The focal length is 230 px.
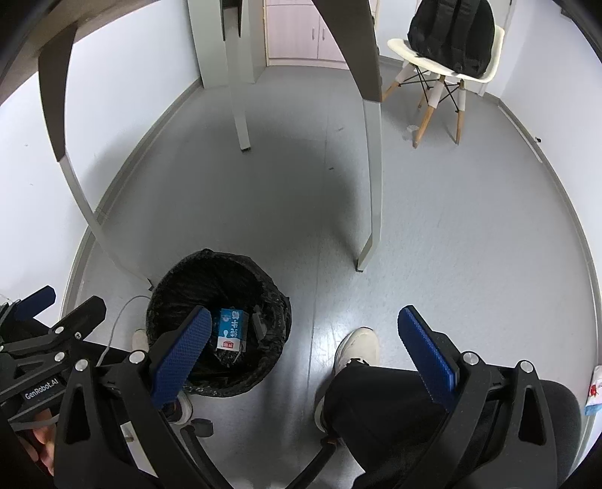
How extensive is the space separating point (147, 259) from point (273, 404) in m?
0.611

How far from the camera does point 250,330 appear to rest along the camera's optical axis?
56.1cm

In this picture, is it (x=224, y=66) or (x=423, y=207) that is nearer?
(x=423, y=207)

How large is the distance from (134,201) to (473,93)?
3.027m

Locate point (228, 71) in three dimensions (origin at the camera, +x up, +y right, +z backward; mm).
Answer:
(529, -237, -532)

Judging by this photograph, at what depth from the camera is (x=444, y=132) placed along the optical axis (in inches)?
41.97

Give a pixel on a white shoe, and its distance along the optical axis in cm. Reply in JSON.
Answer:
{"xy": [358, 345], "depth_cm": 50.5}

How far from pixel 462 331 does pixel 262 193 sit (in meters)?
0.825

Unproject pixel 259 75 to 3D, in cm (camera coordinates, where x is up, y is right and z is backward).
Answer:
(121.0, -34.0, -131.1)

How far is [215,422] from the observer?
0.449m

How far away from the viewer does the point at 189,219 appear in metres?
0.740

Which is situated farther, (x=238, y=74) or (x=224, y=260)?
(x=238, y=74)

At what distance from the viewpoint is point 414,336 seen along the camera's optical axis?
9.0 cm

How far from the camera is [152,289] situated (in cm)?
61.7

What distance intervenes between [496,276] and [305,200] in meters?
0.788

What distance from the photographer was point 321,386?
0.516 metres

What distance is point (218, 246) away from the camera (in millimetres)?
693

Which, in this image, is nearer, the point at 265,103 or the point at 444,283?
the point at 444,283
